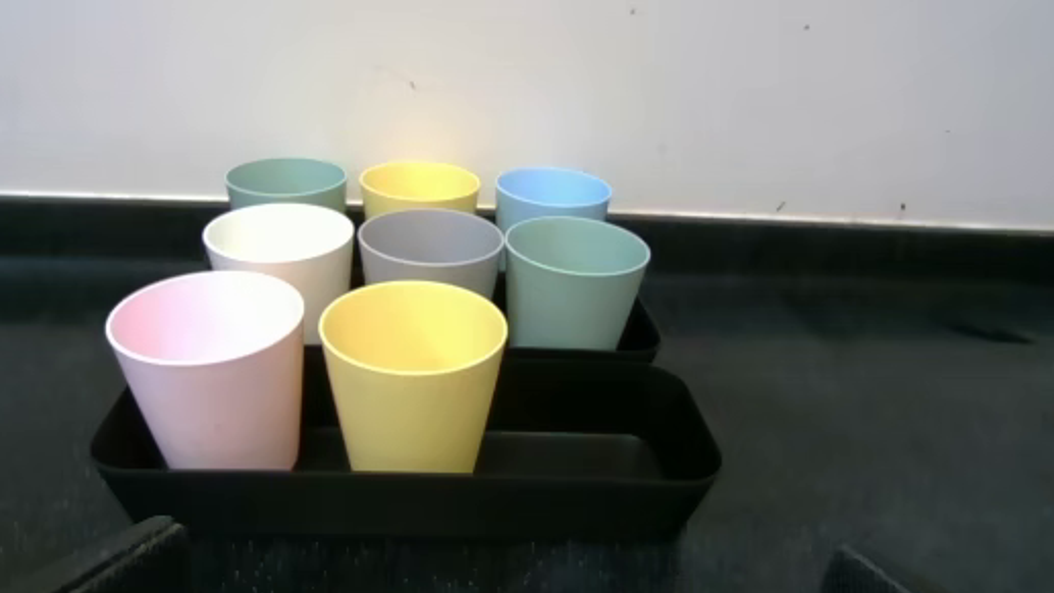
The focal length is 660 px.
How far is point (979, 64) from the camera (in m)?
0.458
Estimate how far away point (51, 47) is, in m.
0.419
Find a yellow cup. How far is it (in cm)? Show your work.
Position in the image: (414, 335)
Opposite edges: (413, 282), (413, 469)
Apparent size = 469 - 282 = 187 px
True size ~ 8.0 cm
Distance = focal length * true size / apparent size = 660 * 8.0 / 187 = 28.2 cm
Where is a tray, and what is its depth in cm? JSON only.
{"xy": [600, 457], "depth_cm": 33.8}
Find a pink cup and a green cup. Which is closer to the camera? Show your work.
Pink cup: pixel (206, 329), depth ~ 29.6 cm
Green cup: pixel (577, 243), depth ~ 37.7 cm
Comparison: 29.6 < 37.7
Answer: pink cup
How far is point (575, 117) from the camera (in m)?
0.457
